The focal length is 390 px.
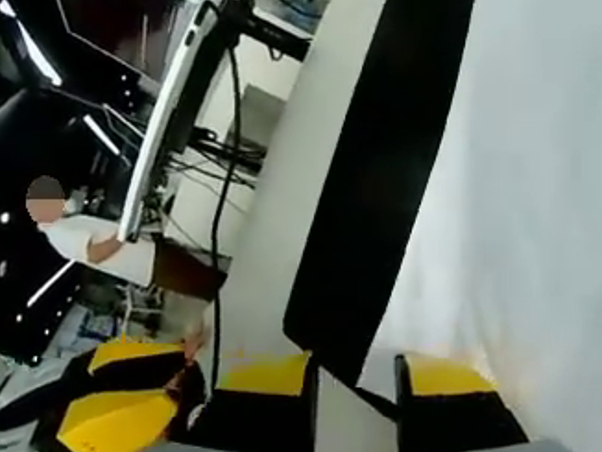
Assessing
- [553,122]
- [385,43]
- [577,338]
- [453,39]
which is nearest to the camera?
[577,338]

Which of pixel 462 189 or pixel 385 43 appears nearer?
pixel 462 189

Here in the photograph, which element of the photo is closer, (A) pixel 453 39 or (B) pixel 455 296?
(B) pixel 455 296

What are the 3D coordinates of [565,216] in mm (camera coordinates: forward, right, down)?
(86, 69, -1)

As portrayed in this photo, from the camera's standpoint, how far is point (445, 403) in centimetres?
8.7

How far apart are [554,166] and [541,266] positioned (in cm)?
2.9

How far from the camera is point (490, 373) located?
9.4 cm

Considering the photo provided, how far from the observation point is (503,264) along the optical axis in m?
0.103

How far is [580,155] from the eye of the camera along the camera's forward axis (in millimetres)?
85

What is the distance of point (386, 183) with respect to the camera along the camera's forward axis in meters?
0.181

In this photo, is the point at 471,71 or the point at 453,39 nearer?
the point at 471,71

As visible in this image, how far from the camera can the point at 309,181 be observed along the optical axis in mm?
280

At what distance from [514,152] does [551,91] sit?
0.024 metres

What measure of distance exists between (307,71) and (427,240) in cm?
31.6

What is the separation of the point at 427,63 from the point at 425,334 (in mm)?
134

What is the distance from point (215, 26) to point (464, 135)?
0.323 m

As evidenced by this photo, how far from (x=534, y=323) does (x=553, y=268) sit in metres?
0.015

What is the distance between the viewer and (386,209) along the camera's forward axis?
174mm

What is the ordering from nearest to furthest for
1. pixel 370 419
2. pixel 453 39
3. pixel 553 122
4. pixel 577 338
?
pixel 577 338, pixel 553 122, pixel 370 419, pixel 453 39

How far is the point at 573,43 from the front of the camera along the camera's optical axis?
0.093 m

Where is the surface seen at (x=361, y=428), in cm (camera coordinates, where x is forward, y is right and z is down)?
(14.1, 2.2, 8.3)

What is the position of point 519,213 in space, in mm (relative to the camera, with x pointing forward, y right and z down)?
(102, 64, -3)

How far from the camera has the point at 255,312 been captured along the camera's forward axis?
29.5 cm
